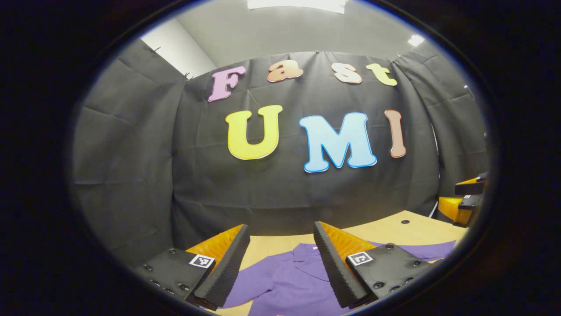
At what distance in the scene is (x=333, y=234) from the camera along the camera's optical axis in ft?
0.370

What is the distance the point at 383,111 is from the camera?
2.237ft

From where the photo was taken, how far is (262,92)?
87.0 cm

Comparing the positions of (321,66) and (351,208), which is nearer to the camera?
(351,208)

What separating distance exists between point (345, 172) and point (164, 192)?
1.234 m

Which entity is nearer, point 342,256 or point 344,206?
point 342,256

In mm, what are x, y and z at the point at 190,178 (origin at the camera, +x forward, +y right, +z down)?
(837, -627, 135)

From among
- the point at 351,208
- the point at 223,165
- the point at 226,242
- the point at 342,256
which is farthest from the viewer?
the point at 223,165

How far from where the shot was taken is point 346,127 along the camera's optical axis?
0.694m

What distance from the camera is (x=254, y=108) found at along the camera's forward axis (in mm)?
850

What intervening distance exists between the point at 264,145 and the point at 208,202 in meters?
0.551

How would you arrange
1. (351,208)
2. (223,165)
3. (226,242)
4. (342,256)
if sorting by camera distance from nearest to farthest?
1. (342,256)
2. (226,242)
3. (351,208)
4. (223,165)

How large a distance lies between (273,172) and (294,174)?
11.2 cm

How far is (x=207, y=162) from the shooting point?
827mm

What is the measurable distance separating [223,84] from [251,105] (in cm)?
44.1

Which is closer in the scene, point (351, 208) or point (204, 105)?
point (351, 208)

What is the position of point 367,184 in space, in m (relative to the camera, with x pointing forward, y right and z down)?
(0.656, 0.486, 0.147)

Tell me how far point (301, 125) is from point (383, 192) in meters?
0.663

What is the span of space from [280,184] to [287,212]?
0.586 feet

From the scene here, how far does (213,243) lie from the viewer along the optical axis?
0.095m

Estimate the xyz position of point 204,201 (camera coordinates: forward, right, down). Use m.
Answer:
(0.791, -0.500, 0.300)

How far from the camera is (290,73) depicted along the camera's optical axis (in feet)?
2.833

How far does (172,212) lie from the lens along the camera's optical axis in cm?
79.1
